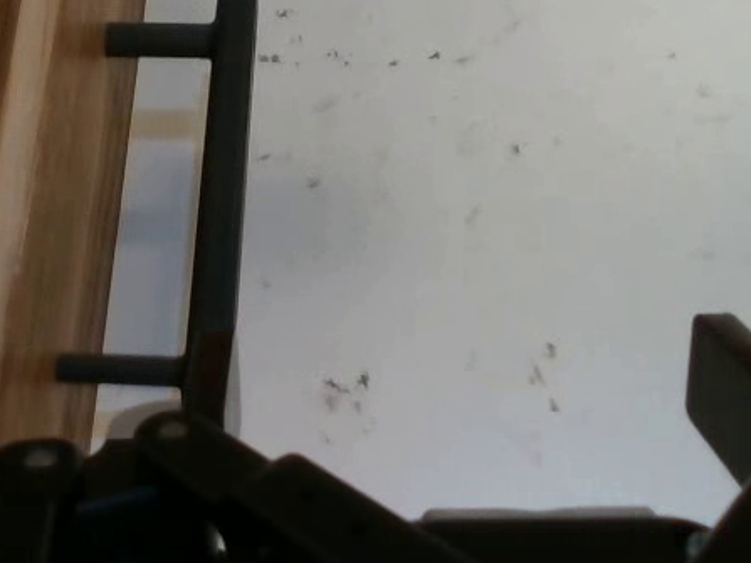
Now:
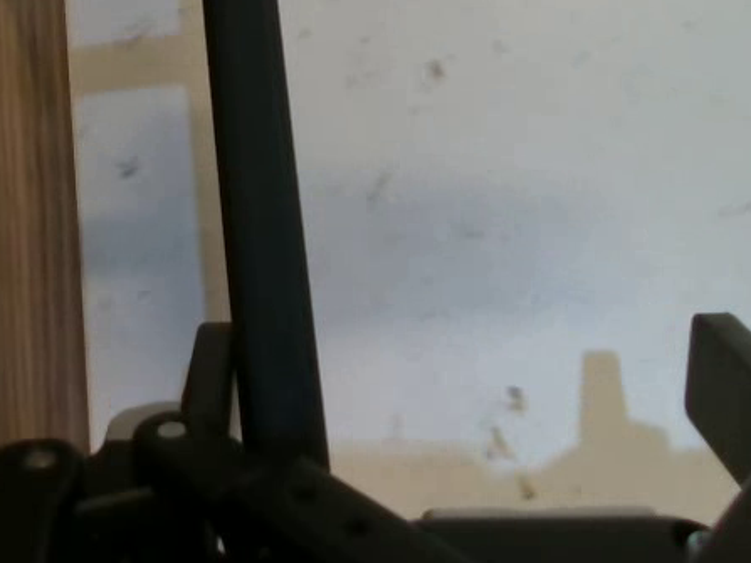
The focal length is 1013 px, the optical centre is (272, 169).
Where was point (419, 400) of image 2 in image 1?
[488, 344]
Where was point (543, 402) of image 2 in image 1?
[569, 353]
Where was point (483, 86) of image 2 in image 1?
[545, 162]
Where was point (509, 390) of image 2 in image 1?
[547, 345]
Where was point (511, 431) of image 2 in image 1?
[546, 370]
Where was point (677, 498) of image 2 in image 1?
[650, 419]
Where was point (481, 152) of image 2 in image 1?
[541, 200]
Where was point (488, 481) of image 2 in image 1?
[529, 396]
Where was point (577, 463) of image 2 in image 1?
[587, 391]
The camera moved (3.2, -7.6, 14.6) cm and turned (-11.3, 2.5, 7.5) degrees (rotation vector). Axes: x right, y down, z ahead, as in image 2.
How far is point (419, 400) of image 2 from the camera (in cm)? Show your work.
Same point in image 1: (488, 344)
Lens distortion: small
Without the rotation = (488, 344) rotated by (11.3, -2.5, -7.5) degrees = (448, 116)
Disparity in y = 116 - 400 = -284 px
Pixels from centre = 116 - 169 = -53 px
Depth = (focal length · move down - pixels from centre · move ahead) / disparity = (1013 · (-7.6) - (-53) · 14.6) / (-284) = (-7698.8 - (-773.8)) / (-284) = -6925 / (-284) = 24.4 cm
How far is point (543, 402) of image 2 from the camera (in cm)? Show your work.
Same point in image 1: (569, 353)
Lens distortion: small
Without the rotation = (569, 353) rotated by (11.3, -2.5, -7.5) degrees = (526, 114)
Disparity in y = 114 - 402 = -288 px
Pixels from centre = 114 - 169 = -55 px
Depth = (focal length · move down - pixels from centre · move ahead) / disparity = (1013 · (-7.6) - (-55) · 14.6) / (-288) = (-7698.8 - (-803)) / (-288) = -6895.8 / (-288) = 23.9 cm
